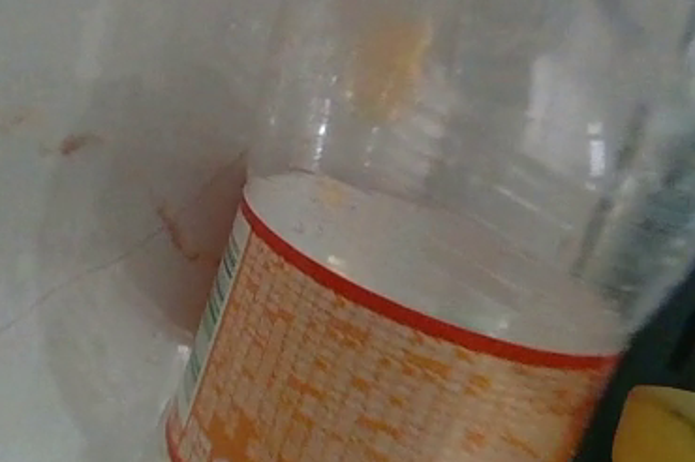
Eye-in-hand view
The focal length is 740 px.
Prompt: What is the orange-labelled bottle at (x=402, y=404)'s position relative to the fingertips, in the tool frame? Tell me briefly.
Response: It needs 1.7 centimetres right, 0.9 centimetres up and 0.6 centimetres back.

